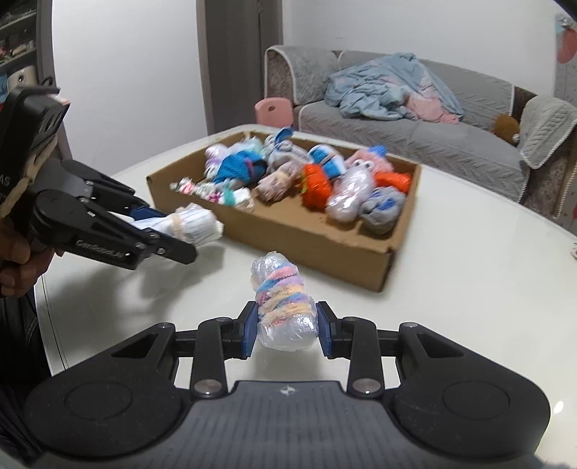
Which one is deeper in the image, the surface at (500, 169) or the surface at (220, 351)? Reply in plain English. My answer is the surface at (500, 169).
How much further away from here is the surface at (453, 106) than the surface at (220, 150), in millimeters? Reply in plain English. Just about 770 mm.
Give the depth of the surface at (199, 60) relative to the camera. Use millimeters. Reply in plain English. The camera is 1251 mm from the surface at (199, 60).
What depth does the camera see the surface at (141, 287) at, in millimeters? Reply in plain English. Close to 242 mm.
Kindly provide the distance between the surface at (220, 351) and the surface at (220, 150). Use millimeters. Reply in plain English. Roughly 376 mm.
